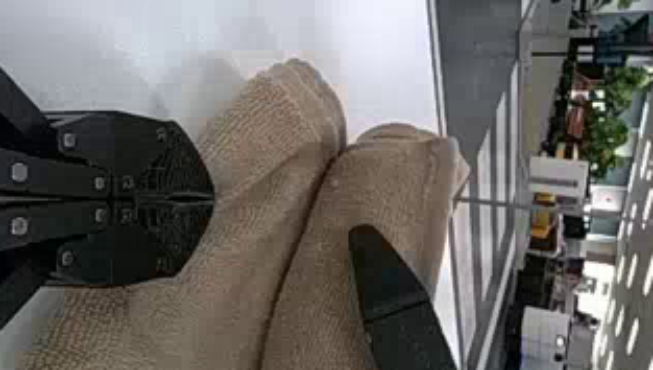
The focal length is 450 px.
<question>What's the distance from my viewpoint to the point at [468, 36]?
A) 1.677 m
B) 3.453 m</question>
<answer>B</answer>
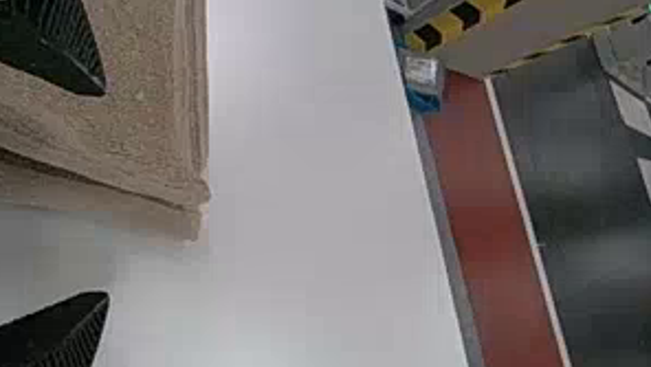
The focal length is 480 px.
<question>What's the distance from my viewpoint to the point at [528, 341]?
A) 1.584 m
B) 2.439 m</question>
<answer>B</answer>
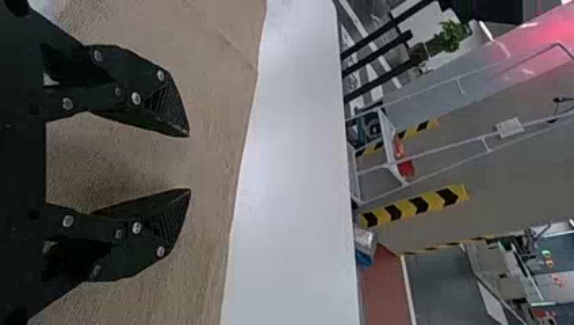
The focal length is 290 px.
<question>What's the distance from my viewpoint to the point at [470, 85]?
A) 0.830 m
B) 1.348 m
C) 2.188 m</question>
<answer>C</answer>
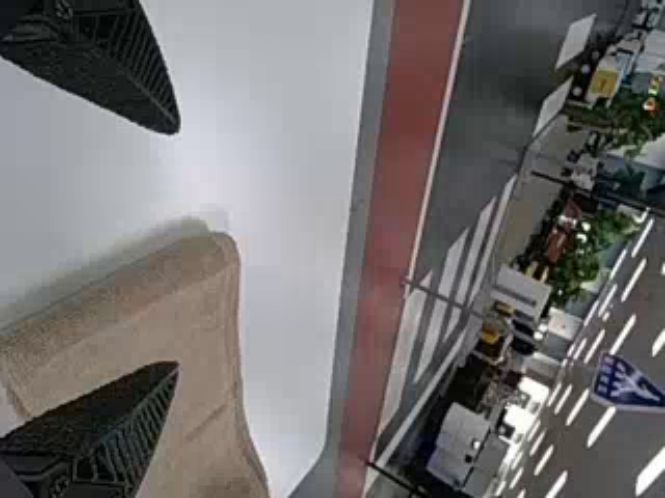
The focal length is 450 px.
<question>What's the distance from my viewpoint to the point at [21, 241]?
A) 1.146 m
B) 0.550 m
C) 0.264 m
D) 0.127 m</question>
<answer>C</answer>
